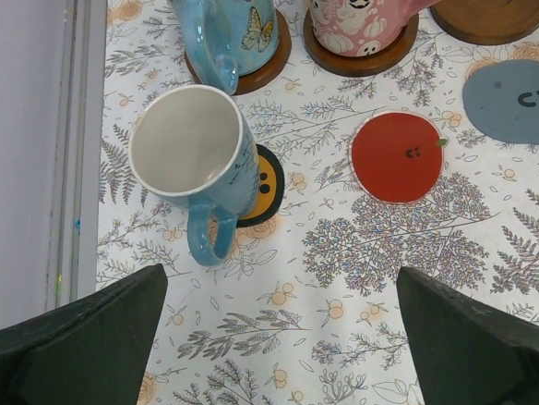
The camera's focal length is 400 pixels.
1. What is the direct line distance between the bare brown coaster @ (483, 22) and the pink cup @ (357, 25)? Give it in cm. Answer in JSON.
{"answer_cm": 12.6}
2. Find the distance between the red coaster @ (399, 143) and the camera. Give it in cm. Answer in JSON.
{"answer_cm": 34.7}
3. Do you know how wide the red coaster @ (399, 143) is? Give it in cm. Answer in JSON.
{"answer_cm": 7.8}
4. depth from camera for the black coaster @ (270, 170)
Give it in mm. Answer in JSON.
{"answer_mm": 361}
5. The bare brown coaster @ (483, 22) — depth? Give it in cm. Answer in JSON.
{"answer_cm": 35.8}
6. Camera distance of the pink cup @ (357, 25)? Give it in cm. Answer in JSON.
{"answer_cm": 32.6}
